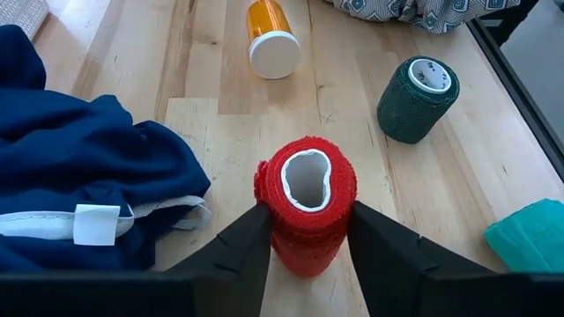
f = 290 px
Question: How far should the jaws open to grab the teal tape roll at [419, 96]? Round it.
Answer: The teal tape roll at [419, 96] is roughly 0.04 m across.

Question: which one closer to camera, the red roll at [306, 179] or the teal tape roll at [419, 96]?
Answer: For the red roll at [306, 179] versus the teal tape roll at [419, 96], closer to the camera is the red roll.

